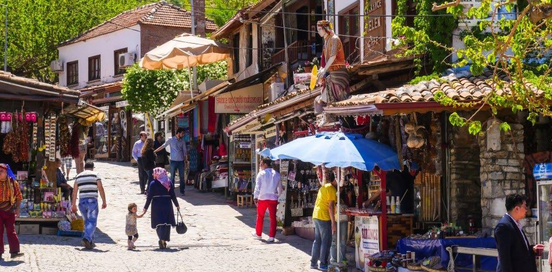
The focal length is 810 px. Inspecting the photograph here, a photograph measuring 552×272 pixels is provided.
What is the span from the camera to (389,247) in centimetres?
1298

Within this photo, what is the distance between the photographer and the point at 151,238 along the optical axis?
16.3m

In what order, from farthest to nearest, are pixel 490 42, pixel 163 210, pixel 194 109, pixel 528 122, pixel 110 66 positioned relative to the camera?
pixel 110 66 → pixel 194 109 → pixel 163 210 → pixel 528 122 → pixel 490 42

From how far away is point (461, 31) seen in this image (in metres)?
14.3

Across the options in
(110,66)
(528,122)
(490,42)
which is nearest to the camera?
(490,42)

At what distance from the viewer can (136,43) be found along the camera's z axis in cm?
3916

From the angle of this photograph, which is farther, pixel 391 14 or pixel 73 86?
pixel 73 86

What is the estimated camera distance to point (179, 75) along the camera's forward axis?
107 feet

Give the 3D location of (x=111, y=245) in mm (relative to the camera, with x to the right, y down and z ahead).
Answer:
(-3089, 2047, 15266)

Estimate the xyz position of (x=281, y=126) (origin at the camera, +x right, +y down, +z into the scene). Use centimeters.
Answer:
(12, -23, 1894)

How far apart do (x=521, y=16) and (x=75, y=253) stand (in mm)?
8563

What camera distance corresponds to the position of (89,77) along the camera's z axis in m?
42.9

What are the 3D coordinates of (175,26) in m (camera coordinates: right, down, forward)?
(-4.97, -5.43, 40.25)

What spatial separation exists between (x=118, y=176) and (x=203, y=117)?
4207 millimetres

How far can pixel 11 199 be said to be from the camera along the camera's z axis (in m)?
13.4

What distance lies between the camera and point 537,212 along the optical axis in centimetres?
1105

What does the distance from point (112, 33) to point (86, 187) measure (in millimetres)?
26880

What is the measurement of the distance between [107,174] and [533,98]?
21.0m

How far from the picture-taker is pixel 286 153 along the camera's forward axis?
13.2 metres

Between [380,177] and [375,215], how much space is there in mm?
640

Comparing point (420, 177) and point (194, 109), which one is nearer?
point (420, 177)

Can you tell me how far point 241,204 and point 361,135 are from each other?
27.2 feet
